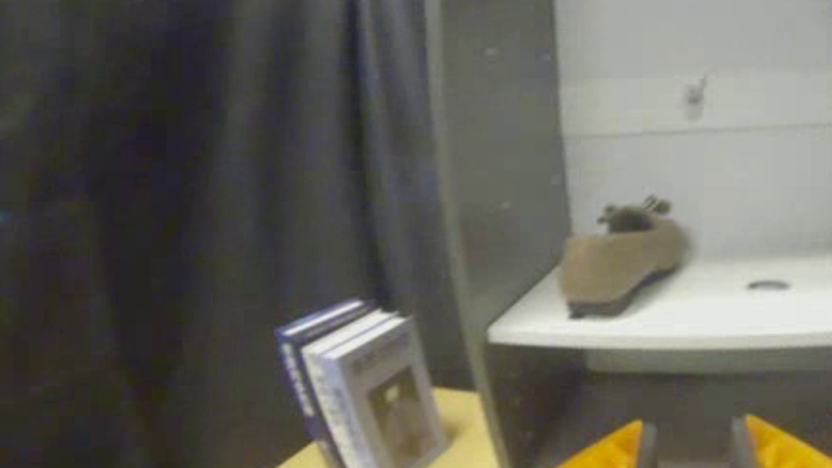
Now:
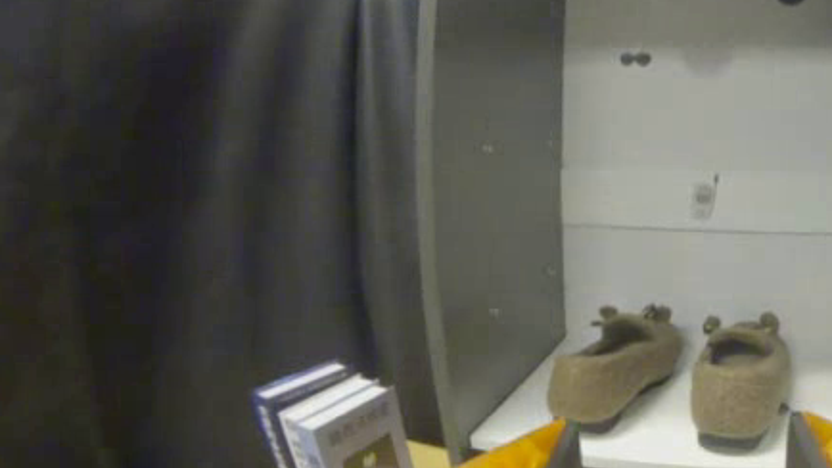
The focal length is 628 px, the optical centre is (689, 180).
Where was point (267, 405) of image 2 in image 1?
[291, 343]
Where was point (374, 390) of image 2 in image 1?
[395, 321]
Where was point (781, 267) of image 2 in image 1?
[771, 158]
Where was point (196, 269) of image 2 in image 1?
[216, 219]
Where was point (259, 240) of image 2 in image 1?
[276, 189]
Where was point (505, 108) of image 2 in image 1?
[504, 22]
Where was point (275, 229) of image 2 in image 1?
[290, 178]
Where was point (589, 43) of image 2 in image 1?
out of view
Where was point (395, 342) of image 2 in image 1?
[412, 283]
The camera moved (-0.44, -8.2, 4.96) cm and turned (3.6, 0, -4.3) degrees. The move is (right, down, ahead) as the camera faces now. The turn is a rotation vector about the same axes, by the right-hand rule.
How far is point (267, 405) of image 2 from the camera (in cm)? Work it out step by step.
Match in image 1: (291, 343)
Lens distortion: too large to triangulate
Depth ~ 57.2 cm
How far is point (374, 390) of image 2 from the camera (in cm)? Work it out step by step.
Match in image 1: (395, 321)
Lens distortion: too large to triangulate
Depth ~ 68.2 cm
